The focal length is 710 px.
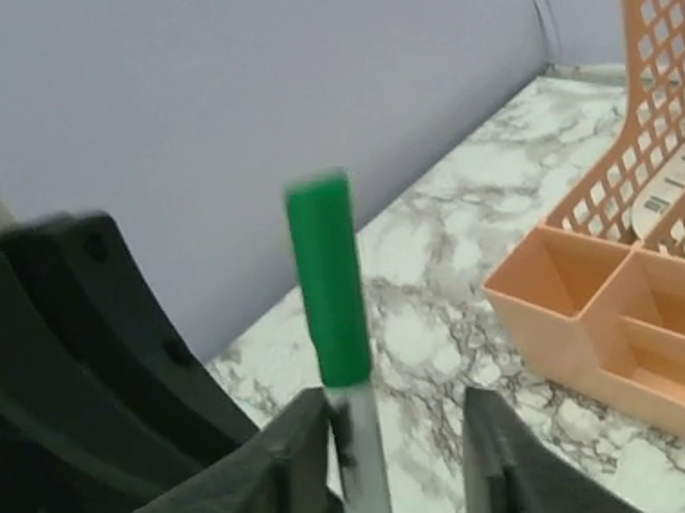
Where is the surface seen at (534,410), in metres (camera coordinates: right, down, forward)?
(0.132, 0.107, 0.474)

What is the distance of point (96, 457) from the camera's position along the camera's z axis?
0.151m

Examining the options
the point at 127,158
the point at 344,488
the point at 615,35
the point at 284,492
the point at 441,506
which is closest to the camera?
the point at 284,492

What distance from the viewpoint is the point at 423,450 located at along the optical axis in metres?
0.502

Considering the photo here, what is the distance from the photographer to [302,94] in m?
0.745

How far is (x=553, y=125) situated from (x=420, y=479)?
1.379 ft

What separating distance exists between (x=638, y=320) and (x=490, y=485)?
1.120ft

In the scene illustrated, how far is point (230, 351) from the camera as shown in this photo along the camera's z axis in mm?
739

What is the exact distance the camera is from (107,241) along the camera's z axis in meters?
0.187

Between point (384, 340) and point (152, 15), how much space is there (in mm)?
351

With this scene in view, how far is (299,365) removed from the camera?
659 millimetres

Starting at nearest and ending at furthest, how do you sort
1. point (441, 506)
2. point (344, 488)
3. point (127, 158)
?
1. point (344, 488)
2. point (441, 506)
3. point (127, 158)

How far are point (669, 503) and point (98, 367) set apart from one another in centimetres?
33.3

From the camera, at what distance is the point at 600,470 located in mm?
413

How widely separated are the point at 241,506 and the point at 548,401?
424 mm

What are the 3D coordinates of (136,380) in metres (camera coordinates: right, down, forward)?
(-0.048, 0.030, 0.173)

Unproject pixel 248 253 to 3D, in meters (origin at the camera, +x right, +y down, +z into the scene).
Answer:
(-0.097, -0.001, 0.767)

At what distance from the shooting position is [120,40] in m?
0.660

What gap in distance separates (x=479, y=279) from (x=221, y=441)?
0.466m

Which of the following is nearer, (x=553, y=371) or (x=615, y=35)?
(x=553, y=371)

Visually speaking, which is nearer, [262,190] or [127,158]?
[127,158]

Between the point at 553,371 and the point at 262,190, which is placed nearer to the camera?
the point at 553,371

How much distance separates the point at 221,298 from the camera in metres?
0.767
